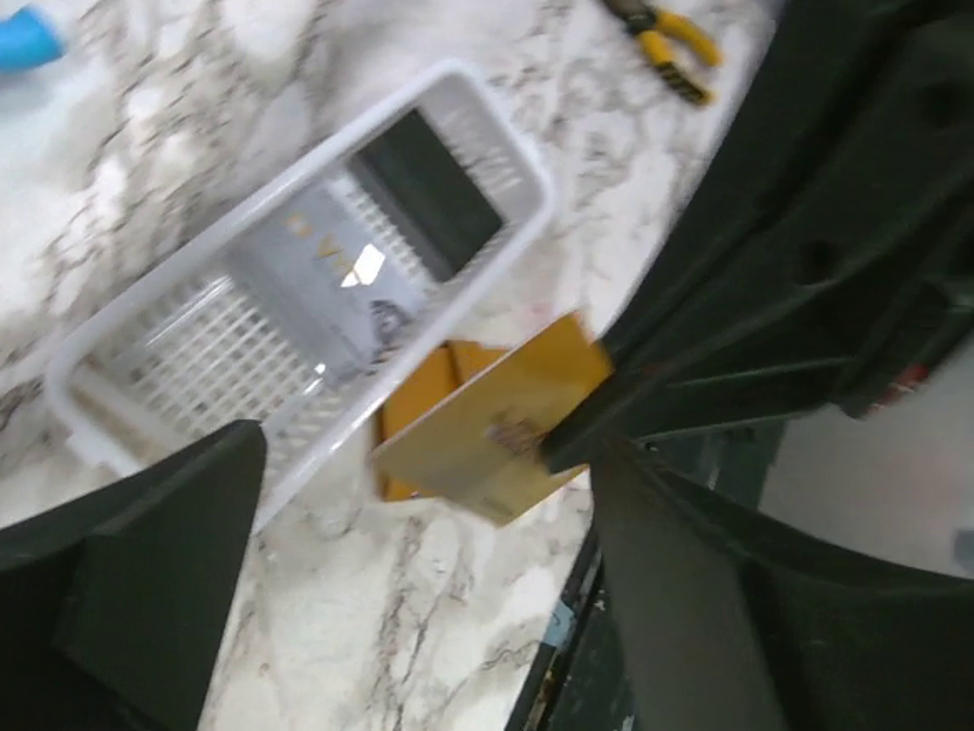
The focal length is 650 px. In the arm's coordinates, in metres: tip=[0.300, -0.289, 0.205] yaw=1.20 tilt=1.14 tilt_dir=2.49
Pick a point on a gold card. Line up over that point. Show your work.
Gold card: pixel (471, 450)
Where the gripper would land: (420, 447)
Error right in the picture ≈ 0.011 m
Error up in the picture ≈ -0.001 m
Picture right, in the arm's axes = (cos(yaw), sin(yaw)) = (cos(1.20), sin(1.20)) = (0.362, 0.932)
Picture up, in the arm's axes = (-sin(yaw), cos(yaw)) = (-0.932, 0.362)
Move = error right × picture right + error up × picture up = 0.011 × (0.362, 0.932) + (-0.001) × (-0.932, 0.362) = (0.005, 0.010) m
New position = tip + move = (0.300, -0.289) + (0.005, 0.010) = (0.305, -0.279) m
Distance to move = √(0.005² + 0.010²) = 0.011 m
Lined up before moving (within 0.02 m)? 0.011 < 0.02, so yes
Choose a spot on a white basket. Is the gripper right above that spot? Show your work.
White basket: pixel (181, 357)
Where the gripper would land: (420, 447)
Error right in the picture ≈ -0.026 m
Error up in the picture ≈ 0.049 m
Picture right, in the arm's axes = (cos(yaw), sin(yaw)) = (cos(1.20), sin(1.20)) = (0.362, 0.932)
Picture up, in the arm's axes = (-sin(yaw), cos(yaw)) = (-0.932, 0.362)
Move = error right × picture right + error up × picture up = -0.026 × (0.362, 0.932) + 0.049 × (-0.932, 0.362) = (-0.055, -0.006) m
New position = tip + move = (0.300, -0.289) + (-0.055, -0.006) = (0.245, -0.295) m
Distance to move = √((-0.055)² + (-0.006)²) = 0.055 m
Lined up (within 0.02 m)? 0.055 ≥ 0.02, so no
